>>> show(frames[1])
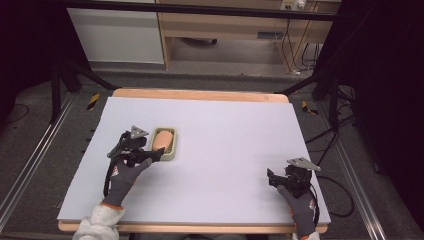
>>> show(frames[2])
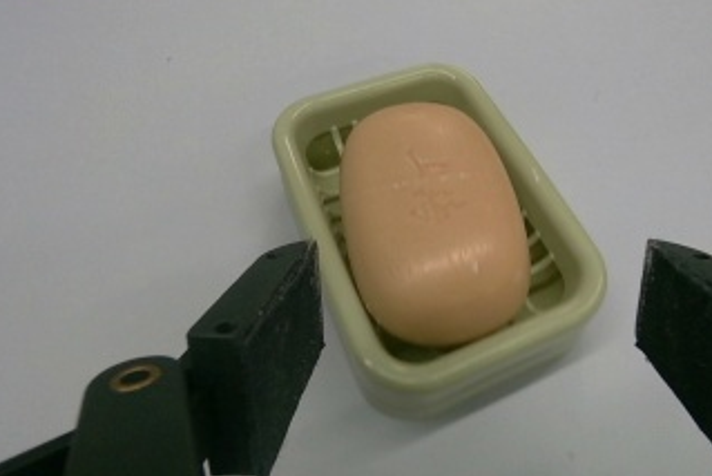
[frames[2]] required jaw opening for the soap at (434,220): 5.4 centimeters
